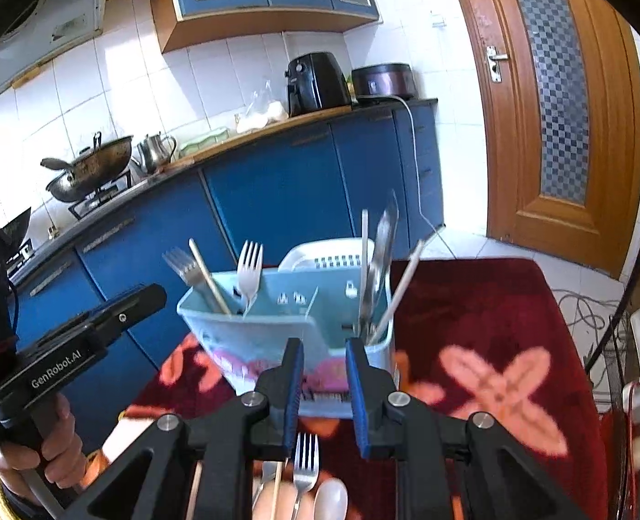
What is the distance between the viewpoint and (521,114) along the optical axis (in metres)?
0.91

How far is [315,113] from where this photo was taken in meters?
0.84

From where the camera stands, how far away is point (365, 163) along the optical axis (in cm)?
103.9

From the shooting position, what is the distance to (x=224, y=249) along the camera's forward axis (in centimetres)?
76.1

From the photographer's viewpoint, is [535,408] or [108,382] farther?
[108,382]

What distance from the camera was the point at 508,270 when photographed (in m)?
0.37

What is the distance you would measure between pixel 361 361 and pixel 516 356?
0.26m

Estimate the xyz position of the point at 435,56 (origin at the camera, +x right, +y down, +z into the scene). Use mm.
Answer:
(589, -1069, 1083)

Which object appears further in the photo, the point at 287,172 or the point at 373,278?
the point at 287,172

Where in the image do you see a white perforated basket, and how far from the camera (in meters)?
[326, 255], 0.396 meters

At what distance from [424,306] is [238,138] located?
0.61 meters

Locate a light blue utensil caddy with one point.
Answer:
[271, 337]

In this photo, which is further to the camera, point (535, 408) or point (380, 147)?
point (380, 147)

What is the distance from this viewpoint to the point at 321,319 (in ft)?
0.83

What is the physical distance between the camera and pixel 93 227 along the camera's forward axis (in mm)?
503

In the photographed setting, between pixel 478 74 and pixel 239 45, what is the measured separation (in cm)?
113.5

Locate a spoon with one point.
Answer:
[330,506]

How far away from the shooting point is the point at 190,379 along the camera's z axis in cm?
33.6

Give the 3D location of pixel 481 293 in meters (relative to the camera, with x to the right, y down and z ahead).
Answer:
(0.228, 0.045, 0.349)

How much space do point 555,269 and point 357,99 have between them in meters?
1.33
